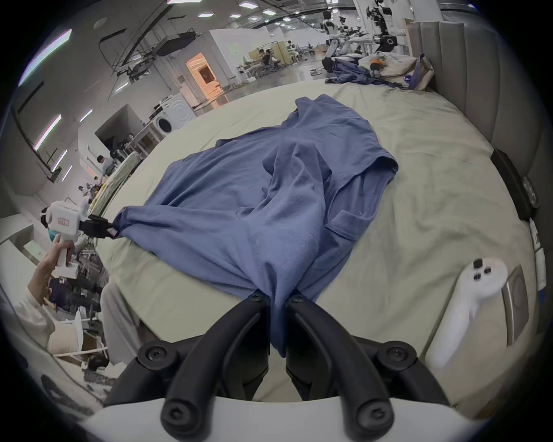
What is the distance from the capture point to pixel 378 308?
12.4 centimetres

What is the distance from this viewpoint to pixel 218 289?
0.19m

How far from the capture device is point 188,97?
4952 millimetres

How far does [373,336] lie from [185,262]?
0.26 meters

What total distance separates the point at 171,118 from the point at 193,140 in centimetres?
259.8

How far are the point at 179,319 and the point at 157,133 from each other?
4036 millimetres

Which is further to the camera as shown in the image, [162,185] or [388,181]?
[162,185]

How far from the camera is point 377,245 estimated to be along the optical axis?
0.516 ft

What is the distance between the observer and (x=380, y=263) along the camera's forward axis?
5.78 inches

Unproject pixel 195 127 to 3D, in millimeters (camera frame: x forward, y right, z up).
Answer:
(775, -465, 543)

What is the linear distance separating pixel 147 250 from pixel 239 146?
0.32 metres

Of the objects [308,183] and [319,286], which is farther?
[308,183]

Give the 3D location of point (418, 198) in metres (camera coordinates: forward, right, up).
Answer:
(0.163, 0.188, 0.031)

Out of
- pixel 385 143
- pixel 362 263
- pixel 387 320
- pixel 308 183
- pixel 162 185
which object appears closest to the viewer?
pixel 387 320

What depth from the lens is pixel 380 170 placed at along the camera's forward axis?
191mm

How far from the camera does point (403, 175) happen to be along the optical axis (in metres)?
0.19

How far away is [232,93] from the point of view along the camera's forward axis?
4.09 m

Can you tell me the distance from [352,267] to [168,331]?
27.1cm

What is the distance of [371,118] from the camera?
28.6cm

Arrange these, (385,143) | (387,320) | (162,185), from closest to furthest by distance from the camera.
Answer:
(387,320), (385,143), (162,185)

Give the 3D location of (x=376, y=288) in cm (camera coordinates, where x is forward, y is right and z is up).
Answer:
(13.6, 10.0, -6.7)

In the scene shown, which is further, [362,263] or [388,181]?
[388,181]

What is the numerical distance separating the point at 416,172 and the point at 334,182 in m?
0.14
